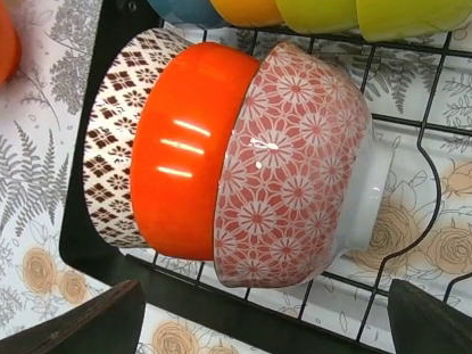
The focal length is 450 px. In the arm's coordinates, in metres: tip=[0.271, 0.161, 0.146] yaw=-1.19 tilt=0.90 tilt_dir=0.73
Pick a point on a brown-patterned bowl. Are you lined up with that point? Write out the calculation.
Brown-patterned bowl: pixel (119, 125)
Where the gripper would land if lowered straight down: (305, 275)
Offset right in the picture ≈ -0.072 m
Offset up in the picture ≈ 0.062 m
Picture right, in the arm's axes = (cos(yaw), sin(yaw)) = (cos(-1.19), sin(-1.19)) = (0.372, -0.928)
Picture up, in the arm's axes = (-sin(yaw), cos(yaw)) = (0.928, 0.372)
Move = offset right × picture right + offset up × picture up = -0.072 × (0.372, -0.928) + 0.062 × (0.928, 0.372) = (0.031, 0.090) m
New position = tip + move = (0.271, 0.161) + (0.031, 0.090) = (0.302, 0.251) m
Length of the move = √(0.031² + 0.090²) = 0.095 m
Lined up (within 0.02 m)? 0.095 ≥ 0.02, so no
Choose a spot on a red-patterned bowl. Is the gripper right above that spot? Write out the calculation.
Red-patterned bowl: pixel (291, 162)
Where the gripper would land if lowered straight down: (305, 275)
Offset right in the picture ≈ 0.004 m
Offset up in the picture ≈ 0.044 m
Picture right, in the arm's axes = (cos(yaw), sin(yaw)) = (cos(-1.19), sin(-1.19)) = (0.372, -0.928)
Picture up, in the arm's axes = (-sin(yaw), cos(yaw)) = (0.928, 0.372)
Move = offset right × picture right + offset up × picture up = 0.004 × (0.372, -0.928) + 0.044 × (0.928, 0.372) = (0.042, 0.013) m
New position = tip + move = (0.271, 0.161) + (0.042, 0.013) = (0.313, 0.174) m
Length of the move = √(0.042² + 0.013²) = 0.044 m
Lined up (within 0.02 m)? 0.044 ≥ 0.02, so no
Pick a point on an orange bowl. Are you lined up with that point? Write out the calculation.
Orange bowl: pixel (177, 149)
Where the gripper would land if lowered straight down: (305, 275)
Offset right in the picture ≈ -0.047 m
Offset up in the picture ≈ 0.051 m
Picture right, in the arm's axes = (cos(yaw), sin(yaw)) = (cos(-1.19), sin(-1.19)) = (0.372, -0.928)
Picture up, in the arm's axes = (-sin(yaw), cos(yaw)) = (0.928, 0.372)
Move = offset right × picture right + offset up × picture up = -0.047 × (0.372, -0.928) + 0.051 × (0.928, 0.372) = (0.030, 0.063) m
New position = tip + move = (0.271, 0.161) + (0.030, 0.063) = (0.301, 0.224) m
Length of the move = √(0.030² + 0.063²) = 0.070 m
Lined up (within 0.02 m)? 0.070 ≥ 0.02, so no
